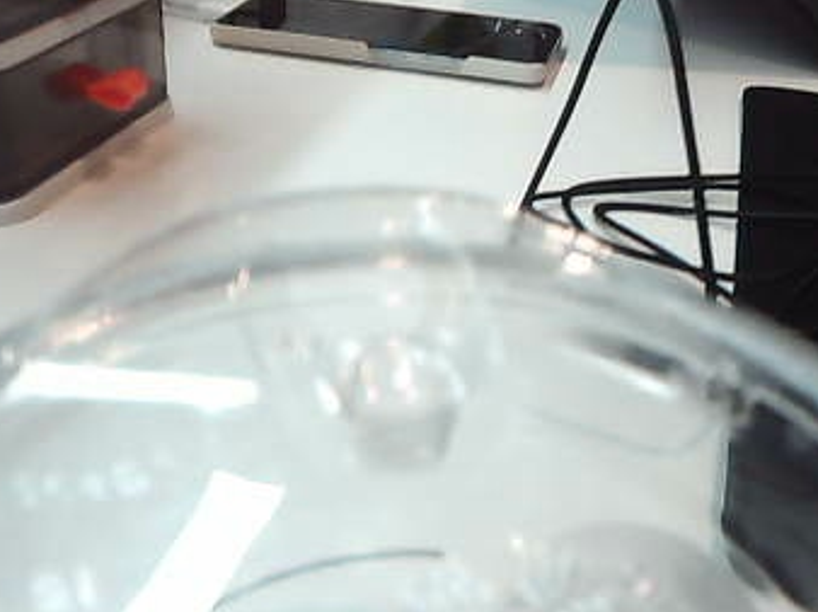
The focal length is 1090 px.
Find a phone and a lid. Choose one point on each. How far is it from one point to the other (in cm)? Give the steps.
Phone: at (490, 47), depth: about 52.8 cm
Lid: at (393, 579), depth: about 24.2 cm
Difference across the image: about 20.7 cm
Depth difference = 52.8 - 24.2 = 28.6 cm
Total distance = sqrt(difference across the image^2 + depth difference^2) = sqrt(20.7^2 + 28.6^2) = 35.3 cm
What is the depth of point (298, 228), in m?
0.368
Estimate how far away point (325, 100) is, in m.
0.477
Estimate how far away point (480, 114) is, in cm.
47.7
